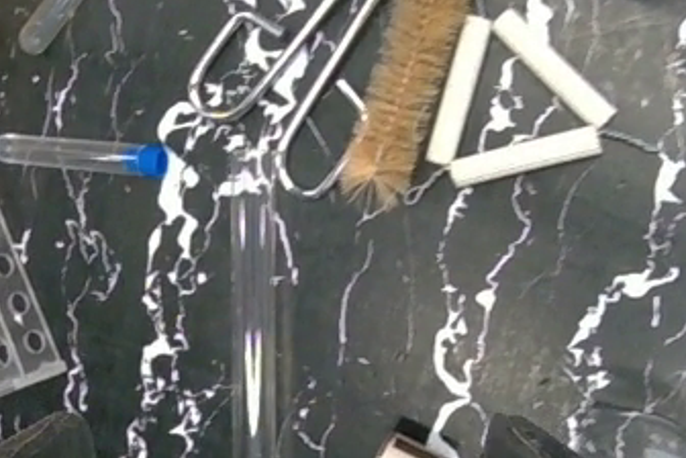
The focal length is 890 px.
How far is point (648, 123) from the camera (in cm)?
32.1
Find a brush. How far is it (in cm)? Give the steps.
Pixel: (431, 7)
Edges: (376, 64), (441, 87)
Span in pixels = sqrt((441 - 376)**2 + (87 - 64)**2) = 69 px
Real span ~ 2.6 cm
Distance = focal length * real span / span in pixels = 890 * 2.6 / 69 = 33.5 cm
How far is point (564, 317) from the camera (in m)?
0.343
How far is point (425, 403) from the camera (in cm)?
36.7
